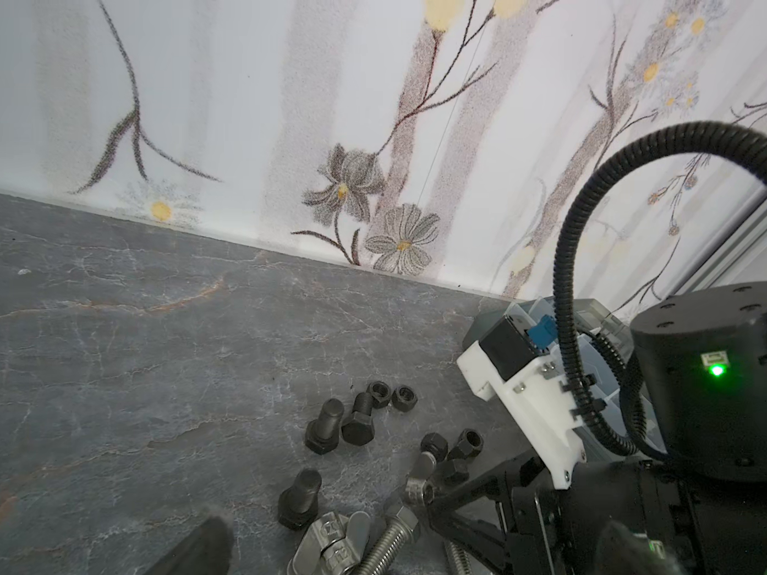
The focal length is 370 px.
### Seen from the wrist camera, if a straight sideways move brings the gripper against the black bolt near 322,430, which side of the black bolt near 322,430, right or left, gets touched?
Right

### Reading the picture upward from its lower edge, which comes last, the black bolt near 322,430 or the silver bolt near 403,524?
The black bolt

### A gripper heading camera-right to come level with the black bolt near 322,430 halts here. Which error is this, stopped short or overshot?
Overshot

